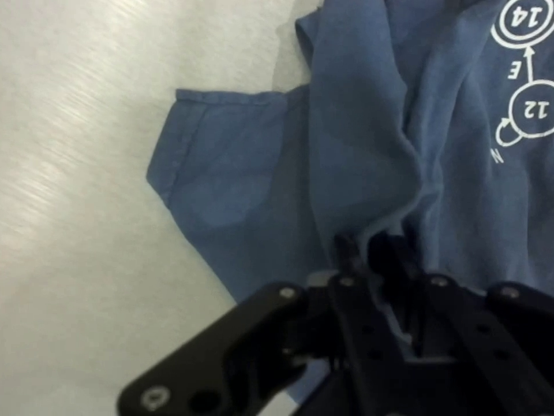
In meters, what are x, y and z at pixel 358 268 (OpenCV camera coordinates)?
(0.027, 0.020, 0.139)

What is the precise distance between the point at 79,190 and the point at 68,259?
0.138ft

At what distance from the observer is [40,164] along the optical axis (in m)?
0.224

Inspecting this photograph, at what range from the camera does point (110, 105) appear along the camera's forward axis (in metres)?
0.214

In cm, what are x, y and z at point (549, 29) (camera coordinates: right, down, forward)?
(11.9, -7.8, 18.2)

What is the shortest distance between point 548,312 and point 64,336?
256 millimetres

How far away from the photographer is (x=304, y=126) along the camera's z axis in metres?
0.200

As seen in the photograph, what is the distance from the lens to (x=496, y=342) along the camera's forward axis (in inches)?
3.59

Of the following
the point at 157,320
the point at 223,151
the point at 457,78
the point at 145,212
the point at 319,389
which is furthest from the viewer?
the point at 157,320

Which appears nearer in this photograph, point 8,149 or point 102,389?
point 8,149

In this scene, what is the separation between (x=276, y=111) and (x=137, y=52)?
0.237ft

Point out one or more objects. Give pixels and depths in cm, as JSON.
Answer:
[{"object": "blue shirt", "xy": [357, 145], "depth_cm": 16.2}]

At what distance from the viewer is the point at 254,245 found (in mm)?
214

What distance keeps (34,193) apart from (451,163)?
21.1 cm

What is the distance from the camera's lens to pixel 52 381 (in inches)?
10.70

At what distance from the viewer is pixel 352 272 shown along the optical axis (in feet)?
0.444

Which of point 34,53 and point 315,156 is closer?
point 315,156

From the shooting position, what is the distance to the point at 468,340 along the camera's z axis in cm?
9.3
